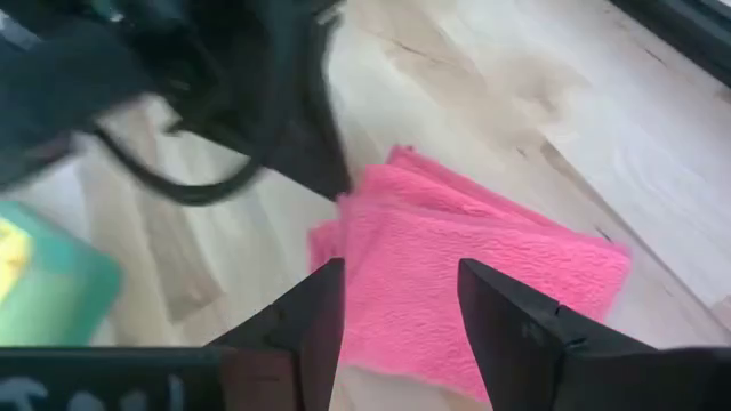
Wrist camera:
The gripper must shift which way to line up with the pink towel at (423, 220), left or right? right
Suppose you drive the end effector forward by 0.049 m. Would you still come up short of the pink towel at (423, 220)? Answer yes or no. Yes
